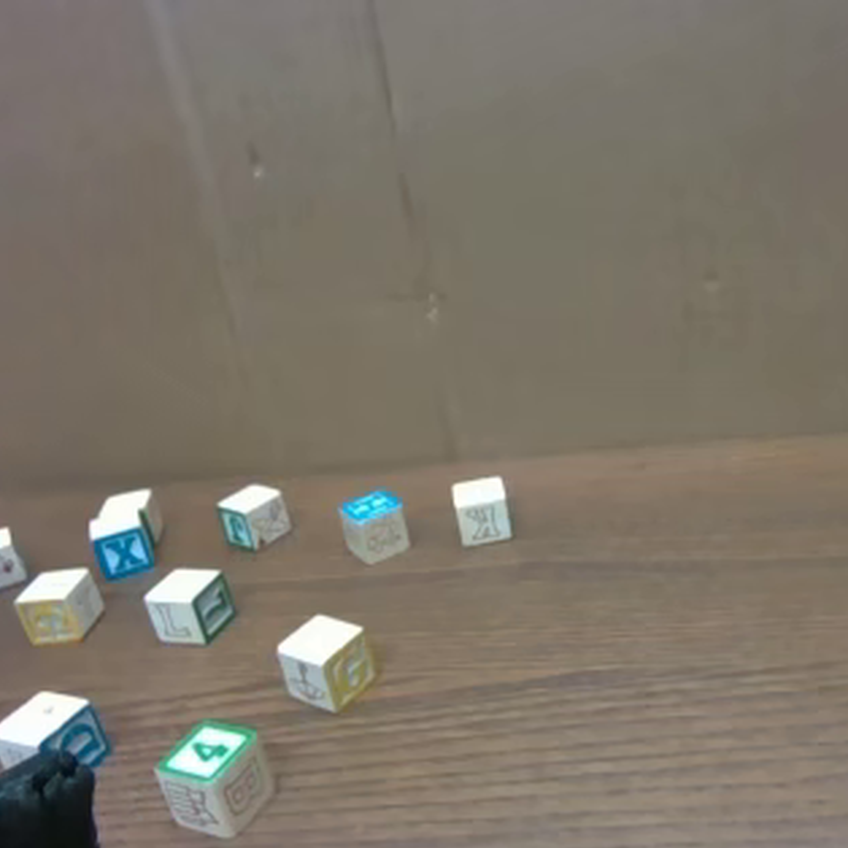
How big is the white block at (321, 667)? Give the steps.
True size ~ 4.6 cm
Opposite edges: (293, 696), (360, 629)
Size in the image = sqrt((360 - 293)**2 + (696 - 629)**2) = 95 px
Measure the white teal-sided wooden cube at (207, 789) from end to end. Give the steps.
True size ~ 4.6 cm
Opposite edges: (176, 821), (258, 739)
Size in the image = sqrt((258 - 176)**2 + (821 - 739)**2) = 116 px
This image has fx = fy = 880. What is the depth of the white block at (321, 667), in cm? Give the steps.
Distance from the camera = focal length * true size / size in the image = 880 * 4.6 / 95 = 42.6 cm
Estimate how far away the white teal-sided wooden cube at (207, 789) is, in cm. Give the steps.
Distance from the camera = focal length * true size / size in the image = 880 * 4.6 / 116 = 34.9 cm
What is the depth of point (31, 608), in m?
0.48
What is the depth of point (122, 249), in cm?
62.0
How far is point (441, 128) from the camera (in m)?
0.56
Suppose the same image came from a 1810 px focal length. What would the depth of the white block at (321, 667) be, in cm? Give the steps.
Distance from the camera = focal length * true size / size in the image = 1810 * 4.6 / 95 = 87.6 cm
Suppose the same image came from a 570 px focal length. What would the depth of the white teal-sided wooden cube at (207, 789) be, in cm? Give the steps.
Distance from the camera = focal length * true size / size in the image = 570 * 4.6 / 116 = 22.6 cm
